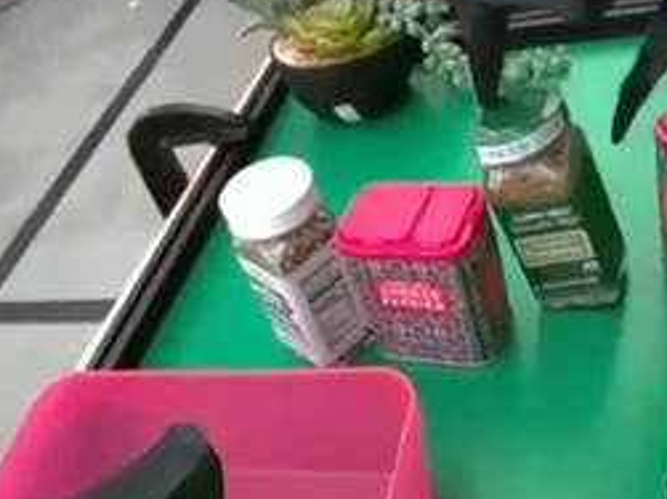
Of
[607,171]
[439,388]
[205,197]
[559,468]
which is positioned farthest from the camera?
[205,197]

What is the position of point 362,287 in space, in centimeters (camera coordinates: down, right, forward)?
(2.0, 1.5, 42.6)

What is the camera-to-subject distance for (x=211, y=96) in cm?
272.4

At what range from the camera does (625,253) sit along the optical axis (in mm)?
437

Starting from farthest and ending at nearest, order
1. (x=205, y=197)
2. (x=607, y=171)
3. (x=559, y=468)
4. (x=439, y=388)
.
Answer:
1. (x=205, y=197)
2. (x=607, y=171)
3. (x=439, y=388)
4. (x=559, y=468)

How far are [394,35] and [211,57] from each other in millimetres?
2419

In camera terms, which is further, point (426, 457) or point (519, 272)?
point (519, 272)

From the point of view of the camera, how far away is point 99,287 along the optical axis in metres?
2.136

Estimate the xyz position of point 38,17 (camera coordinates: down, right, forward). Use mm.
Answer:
(-958, -1219, 3698)

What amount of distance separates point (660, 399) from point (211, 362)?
9.84 inches

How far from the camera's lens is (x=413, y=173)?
0.576m

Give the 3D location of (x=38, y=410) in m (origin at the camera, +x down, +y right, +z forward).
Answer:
(0.077, -0.139, 0.408)

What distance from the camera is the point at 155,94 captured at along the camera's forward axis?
9.359 feet

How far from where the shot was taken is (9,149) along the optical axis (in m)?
2.871

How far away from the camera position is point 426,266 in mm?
397

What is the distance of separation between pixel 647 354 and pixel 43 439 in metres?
0.290

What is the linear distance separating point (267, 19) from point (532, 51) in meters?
0.194

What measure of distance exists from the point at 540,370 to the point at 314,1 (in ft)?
1.077

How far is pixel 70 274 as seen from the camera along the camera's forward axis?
7.267 ft

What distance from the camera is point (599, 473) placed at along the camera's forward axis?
368 mm

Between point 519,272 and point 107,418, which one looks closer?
point 107,418

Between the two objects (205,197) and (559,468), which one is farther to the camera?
(205,197)

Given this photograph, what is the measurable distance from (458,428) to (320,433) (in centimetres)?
6.9
